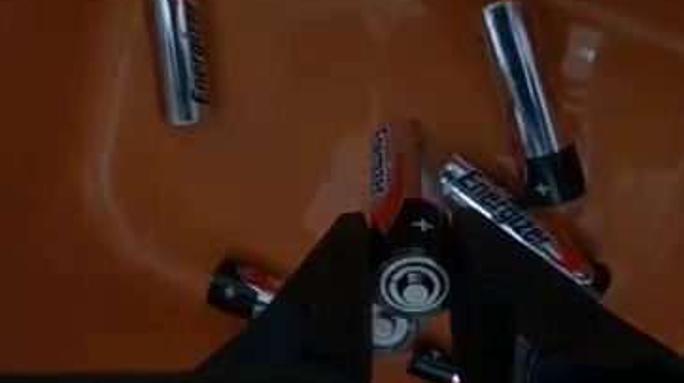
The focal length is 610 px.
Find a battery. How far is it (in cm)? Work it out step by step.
Pixel: (409, 221)
Edge pixels: (371, 222), (444, 215)
Apparent span = sqrt((444 - 371)**2 + (222 - 215)**2) = 73 px
Actual span ~ 1.2 cm
Distance = focal length * actual span / apparent span = 610 * 1.2 / 73 = 10.0 cm
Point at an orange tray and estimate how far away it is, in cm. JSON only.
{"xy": [25, 265], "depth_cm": 15.7}
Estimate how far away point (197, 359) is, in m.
0.165
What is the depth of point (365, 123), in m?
0.158
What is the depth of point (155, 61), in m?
0.153
